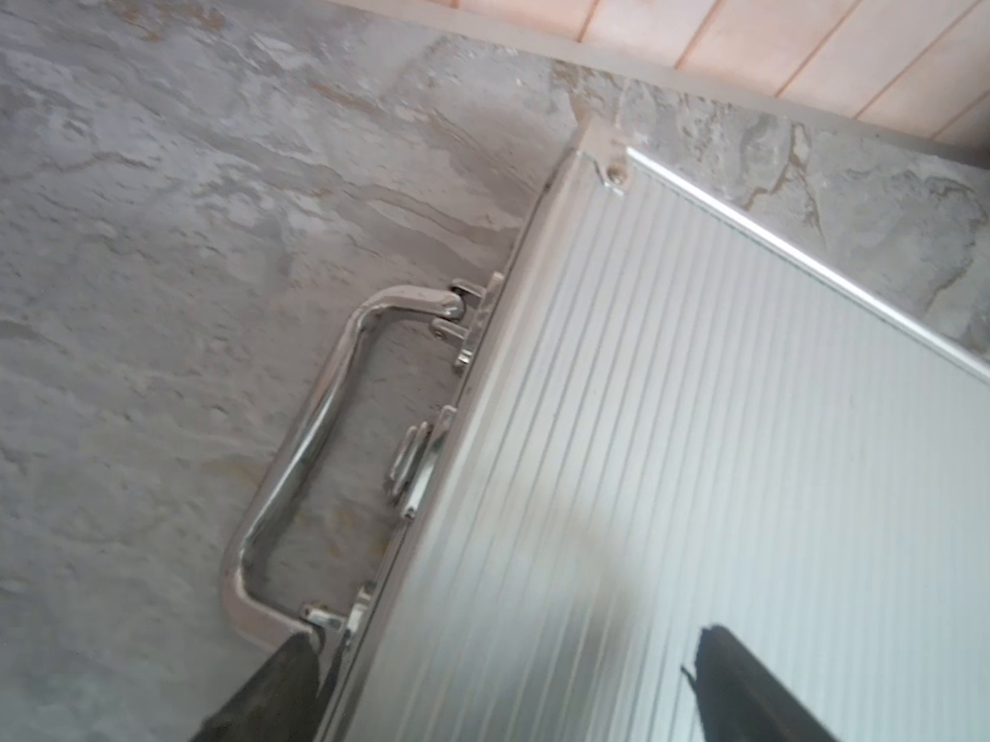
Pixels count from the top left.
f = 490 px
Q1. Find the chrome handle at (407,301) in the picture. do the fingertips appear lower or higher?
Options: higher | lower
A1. lower

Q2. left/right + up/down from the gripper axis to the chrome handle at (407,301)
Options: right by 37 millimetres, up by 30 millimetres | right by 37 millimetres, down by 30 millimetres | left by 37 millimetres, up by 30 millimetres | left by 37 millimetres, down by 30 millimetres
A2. left by 37 millimetres, up by 30 millimetres

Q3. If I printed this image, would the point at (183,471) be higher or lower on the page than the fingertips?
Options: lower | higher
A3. higher

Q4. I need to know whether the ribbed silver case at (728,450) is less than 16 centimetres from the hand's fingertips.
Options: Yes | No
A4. Yes

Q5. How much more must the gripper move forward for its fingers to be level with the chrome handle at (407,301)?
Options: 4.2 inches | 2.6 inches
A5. 4.2 inches

